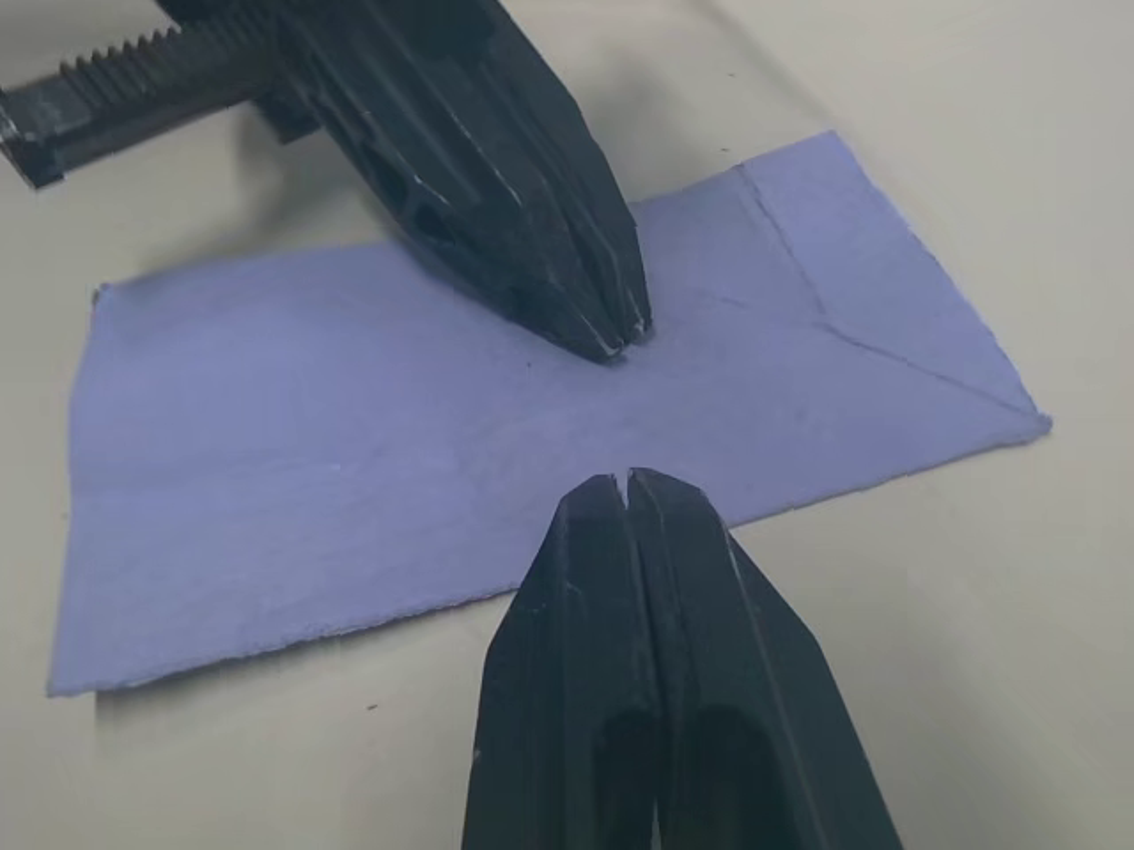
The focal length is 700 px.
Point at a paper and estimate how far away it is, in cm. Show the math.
Position in the image: (321, 447)
Edge pixels: (72, 497), (952, 284)
Span in pixels = √((952 − 72)² + (497 − 284)²) = 905 px
True span ≈ 15.2 cm
Depth = focal length × true span / span in pixels = 700 × 15.2 / 905 = 11.8 cm
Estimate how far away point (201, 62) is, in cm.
11.0
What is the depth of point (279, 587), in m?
0.097
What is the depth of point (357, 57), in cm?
10.8
